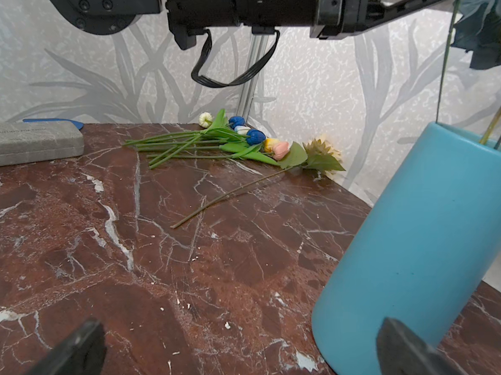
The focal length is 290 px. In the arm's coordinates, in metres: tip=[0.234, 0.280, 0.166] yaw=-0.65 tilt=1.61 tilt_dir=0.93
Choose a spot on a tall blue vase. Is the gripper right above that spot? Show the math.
Tall blue vase: at (443, 217)
Going straight down, the gripper lands: below the picture
Gap right in the picture ~ 0.141 m
Gap up in the picture ~ 0.095 m
Picture right, in the arm's axes = (cos(yaw), sin(yaw)) = (cos(-0.65), sin(-0.65)) = (0.796, -0.605)
Picture up, in the arm's axes = (-sin(yaw), cos(yaw)) = (0.605, 0.796)
Move = gap right * picture right + gap up * picture up = 0.141 * (0.796, -0.605) + 0.095 * (0.605, 0.796) = (0.170, -0.010) m
Target = tip + move = (0.234, 0.280) + (0.170, -0.010) = (0.404, 0.270) m
Distance to move = sqrt(0.170**2 + (-0.010)**2) = 0.170 m
Lined up (within 0.02 m)? 0.170 >= 0.02, so no
